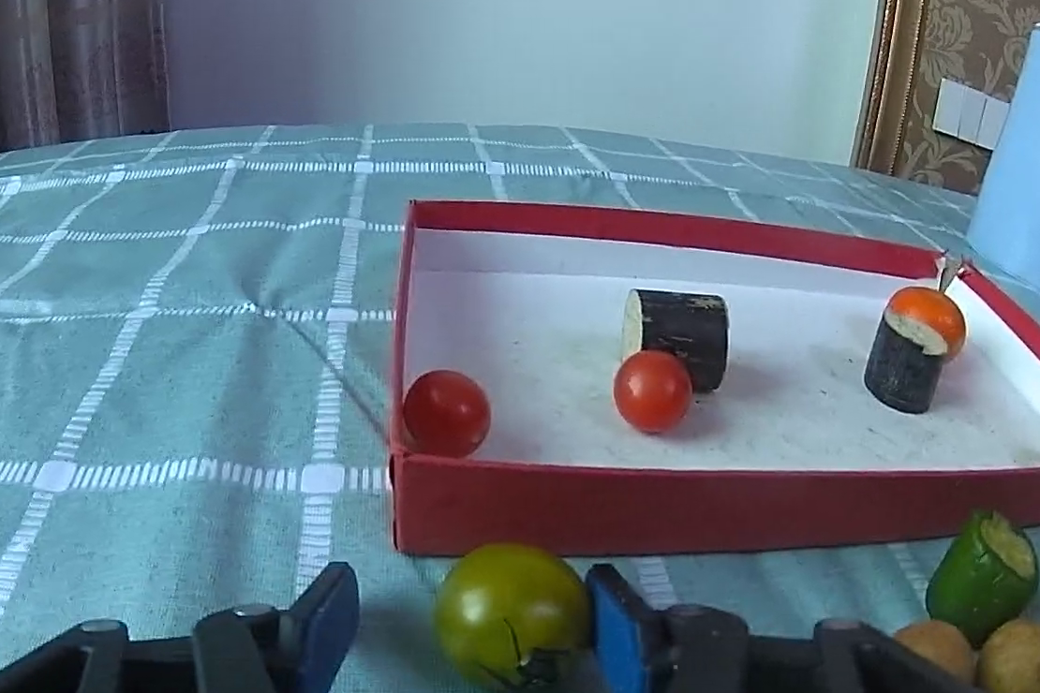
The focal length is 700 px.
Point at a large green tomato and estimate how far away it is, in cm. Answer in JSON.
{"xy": [510, 615], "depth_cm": 12.8}
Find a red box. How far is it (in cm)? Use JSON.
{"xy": [681, 507], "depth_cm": 17.0}
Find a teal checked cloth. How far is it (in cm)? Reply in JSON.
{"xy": [119, 380], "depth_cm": 23.5}
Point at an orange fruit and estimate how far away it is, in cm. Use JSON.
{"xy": [936, 315], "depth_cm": 27.1}
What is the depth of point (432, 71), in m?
1.065
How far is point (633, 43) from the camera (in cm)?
99.1
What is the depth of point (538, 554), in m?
0.137
